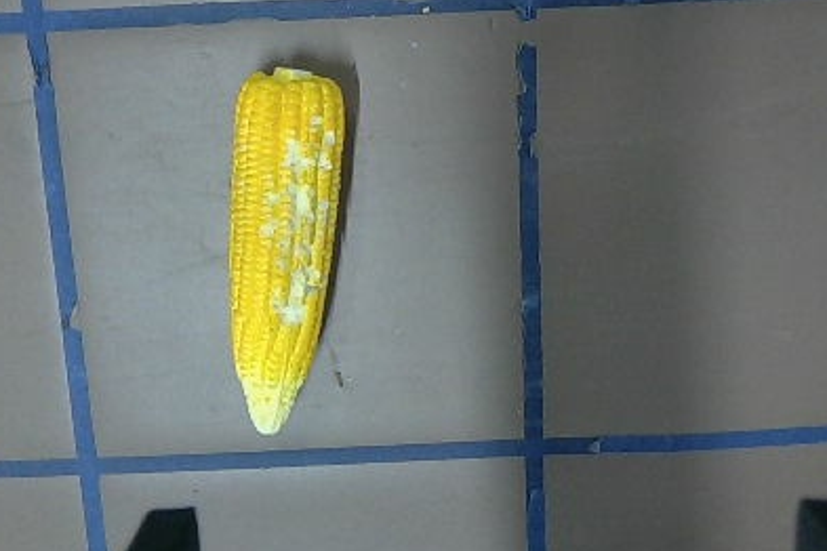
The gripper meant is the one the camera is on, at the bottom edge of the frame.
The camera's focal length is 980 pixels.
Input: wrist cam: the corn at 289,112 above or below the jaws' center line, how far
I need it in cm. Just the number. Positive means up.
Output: 5.5
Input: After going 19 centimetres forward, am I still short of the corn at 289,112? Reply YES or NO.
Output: YES
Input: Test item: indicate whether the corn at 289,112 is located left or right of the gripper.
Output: left
